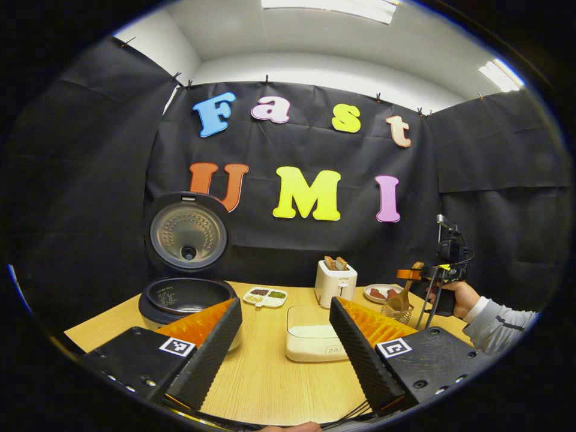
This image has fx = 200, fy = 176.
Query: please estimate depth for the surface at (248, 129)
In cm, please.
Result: 89.7 centimetres.
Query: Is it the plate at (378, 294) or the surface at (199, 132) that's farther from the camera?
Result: The surface at (199, 132).
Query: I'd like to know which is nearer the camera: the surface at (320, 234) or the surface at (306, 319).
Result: The surface at (306, 319).
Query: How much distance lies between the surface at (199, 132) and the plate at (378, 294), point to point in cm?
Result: 123.0 centimetres.
